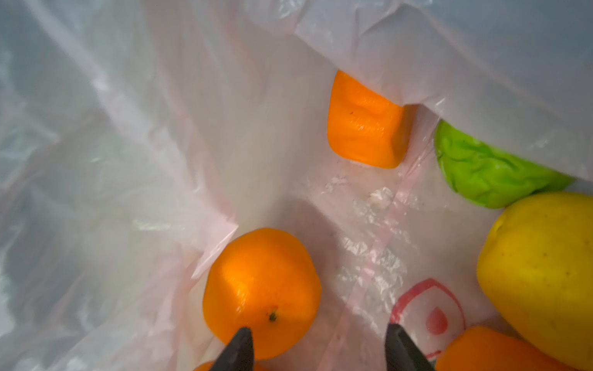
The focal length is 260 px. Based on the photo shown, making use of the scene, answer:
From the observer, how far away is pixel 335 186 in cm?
21.6

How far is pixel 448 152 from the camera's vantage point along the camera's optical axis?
0.501ft

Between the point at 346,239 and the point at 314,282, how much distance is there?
0.051 m

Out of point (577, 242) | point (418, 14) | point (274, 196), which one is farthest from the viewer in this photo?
point (274, 196)

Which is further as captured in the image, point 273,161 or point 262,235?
point 273,161

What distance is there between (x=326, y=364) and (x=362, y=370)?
0.083 ft

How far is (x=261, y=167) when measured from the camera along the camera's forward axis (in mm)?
243

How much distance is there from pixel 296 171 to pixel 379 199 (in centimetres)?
7.5

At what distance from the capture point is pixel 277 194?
0.232m

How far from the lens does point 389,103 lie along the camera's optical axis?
0.484ft

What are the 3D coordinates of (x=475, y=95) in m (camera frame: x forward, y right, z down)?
(0.100, 0.072, -0.034)

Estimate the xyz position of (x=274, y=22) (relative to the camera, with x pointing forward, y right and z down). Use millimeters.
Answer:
(89, -7, -51)

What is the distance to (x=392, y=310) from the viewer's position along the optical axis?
18.0cm

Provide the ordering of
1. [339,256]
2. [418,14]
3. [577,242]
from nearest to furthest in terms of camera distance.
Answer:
[418,14]
[577,242]
[339,256]

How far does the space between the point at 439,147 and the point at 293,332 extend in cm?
14.3

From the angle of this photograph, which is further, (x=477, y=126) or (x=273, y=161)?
(x=273, y=161)

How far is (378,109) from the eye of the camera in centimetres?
15.0

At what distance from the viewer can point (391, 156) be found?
165 mm

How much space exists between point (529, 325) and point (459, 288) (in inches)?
2.21

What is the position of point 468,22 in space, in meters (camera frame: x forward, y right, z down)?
(0.074, 0.051, -0.045)

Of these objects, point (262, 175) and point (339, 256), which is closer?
point (339, 256)

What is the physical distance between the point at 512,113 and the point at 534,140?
1.5 cm

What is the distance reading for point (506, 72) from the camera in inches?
3.23
